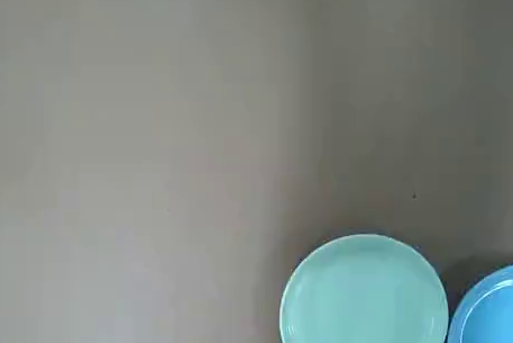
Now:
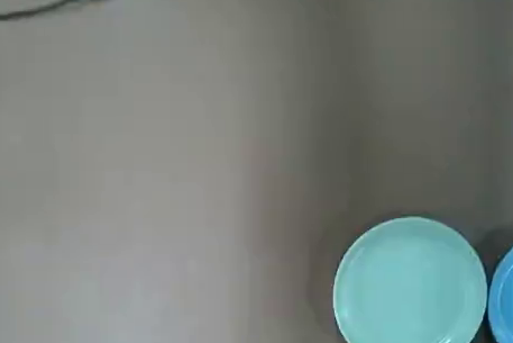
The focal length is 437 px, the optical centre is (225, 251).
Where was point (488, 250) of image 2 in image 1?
[454, 280]
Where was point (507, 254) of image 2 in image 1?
[475, 286]
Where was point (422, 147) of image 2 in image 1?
[395, 161]
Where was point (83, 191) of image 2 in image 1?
[27, 171]
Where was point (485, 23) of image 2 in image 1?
[478, 32]
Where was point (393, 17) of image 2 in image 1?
[378, 16]
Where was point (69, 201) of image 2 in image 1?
[11, 180]
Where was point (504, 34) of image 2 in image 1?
[498, 46]
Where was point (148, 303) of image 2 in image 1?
[84, 296]
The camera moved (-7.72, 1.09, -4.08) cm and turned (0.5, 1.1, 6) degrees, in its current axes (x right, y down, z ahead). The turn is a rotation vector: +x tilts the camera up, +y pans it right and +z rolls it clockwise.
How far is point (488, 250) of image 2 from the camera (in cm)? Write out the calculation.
Match in image 1: (454, 280)
Lens distortion: small
Without the rotation = (454, 280) rotated by (-0.5, -1.1, -6) degrees = (445, 260)
Disparity in x = 445 - 488 = -43 px
Pixels from centre = 445 - 225 = 220 px
Depth = (focal length * move right - pixels from centre * move ahead) / disparity = (437 * (-7.72) - 220 * (-4.08)) / (-43) = (-3373.64 - (-897.6)) / (-43) = -2476.04 / (-43) = 57.6 cm
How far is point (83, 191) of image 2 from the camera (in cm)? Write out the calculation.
Match in image 1: (27, 171)
Lens distortion: small
Without the rotation = (27, 171) rotated by (-0.5, -1.1, -6) degrees = (10, 196)
Disparity in x = 10 - 83 = -73 px
Pixels from centre = 10 - 225 = -215 px
Depth = (focal length * move right - pixels from centre * move ahead) / disparity = (437 * (-7.72) - (-215) * (-4.08)) / (-73) = (-3373.64 - 877.2) / (-73) = -4250.84 / (-73) = 58.2 cm
